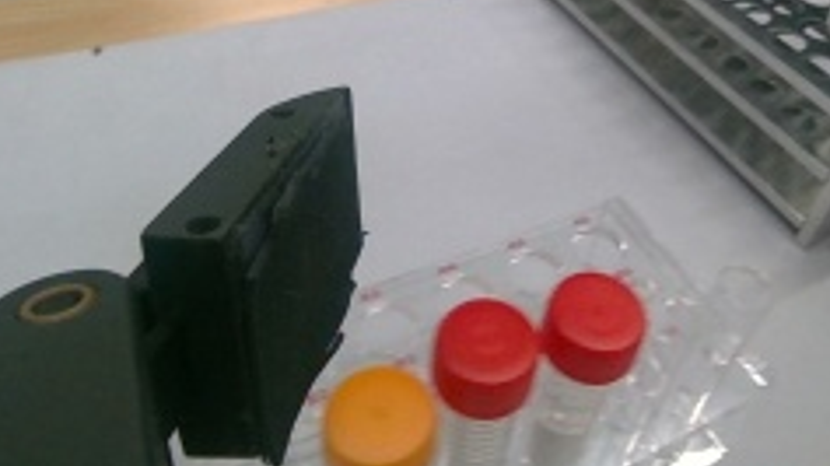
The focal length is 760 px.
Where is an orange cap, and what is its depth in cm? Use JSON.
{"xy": [379, 411], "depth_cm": 13.6}
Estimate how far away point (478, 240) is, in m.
0.327
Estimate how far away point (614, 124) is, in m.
0.401
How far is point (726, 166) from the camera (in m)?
0.389
